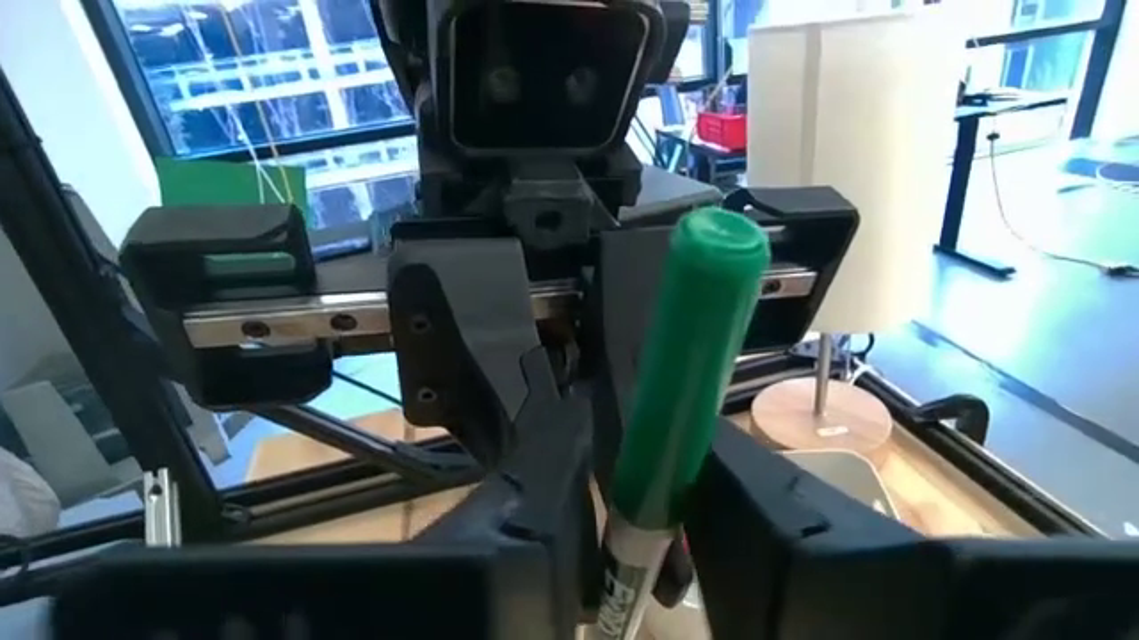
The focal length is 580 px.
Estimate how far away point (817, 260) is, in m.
0.17
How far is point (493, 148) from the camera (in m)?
0.15
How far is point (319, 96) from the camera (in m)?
3.26
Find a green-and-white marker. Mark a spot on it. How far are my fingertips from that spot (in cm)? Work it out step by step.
Where the fingertips would meet: pixel (634, 418), depth ≈ 10.9 cm
Green-and-white marker: pixel (718, 260), depth ≈ 6.0 cm
Forward = object depth - fingertip depth = 6.0 - 10.9 = -4.9 cm
Right of the fingertips ≈ 0.4 cm
Down from the fingertips ≈ -2.5 cm
Total distance = √(forward² + right² + down²) = √((-4.9)² + 0.4² + (-2.5)²) = 5.5 cm
